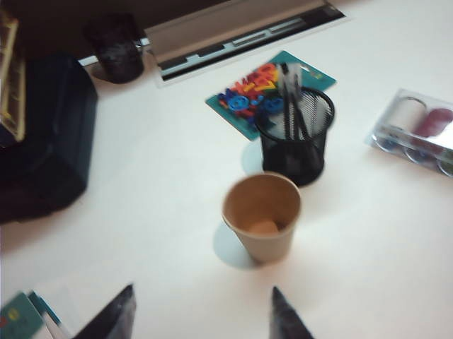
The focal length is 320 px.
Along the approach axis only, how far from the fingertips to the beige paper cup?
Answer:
9 in.
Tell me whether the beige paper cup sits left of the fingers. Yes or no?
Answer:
No.
